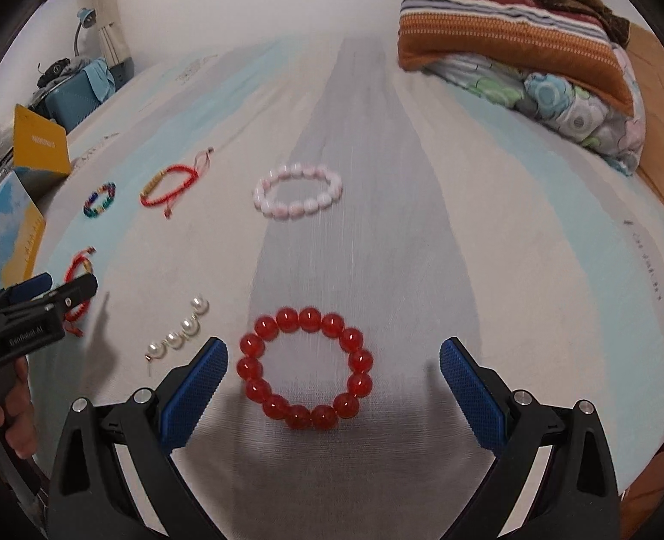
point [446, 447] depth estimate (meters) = 0.110
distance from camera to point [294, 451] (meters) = 0.113
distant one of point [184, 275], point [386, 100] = point [386, 100]
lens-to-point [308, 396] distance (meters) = 0.130
